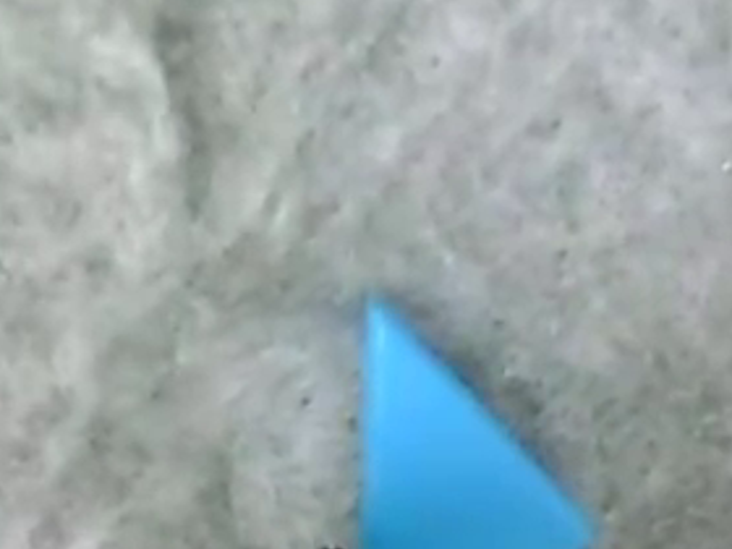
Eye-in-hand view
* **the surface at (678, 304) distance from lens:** 12.4 cm.
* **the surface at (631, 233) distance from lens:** 12.3 cm.
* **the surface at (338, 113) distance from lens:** 11.9 cm.
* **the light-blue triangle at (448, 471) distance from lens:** 12.1 cm.
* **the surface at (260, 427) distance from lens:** 12.5 cm.
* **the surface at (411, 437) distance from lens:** 12.1 cm.
